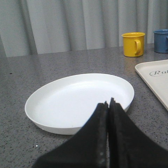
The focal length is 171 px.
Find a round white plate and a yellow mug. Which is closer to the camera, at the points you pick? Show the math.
Round white plate: pixel (60, 105), depth ≈ 31.3 cm
Yellow mug: pixel (133, 44), depth ≈ 54.4 cm
Depths: 31.3 < 54.4
Answer: round white plate
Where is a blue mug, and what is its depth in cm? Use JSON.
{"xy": [165, 41], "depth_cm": 55.7}
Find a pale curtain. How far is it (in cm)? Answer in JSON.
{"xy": [74, 24], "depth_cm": 69.3}
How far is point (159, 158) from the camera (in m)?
0.061
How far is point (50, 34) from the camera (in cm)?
68.1
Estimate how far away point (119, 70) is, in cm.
46.0
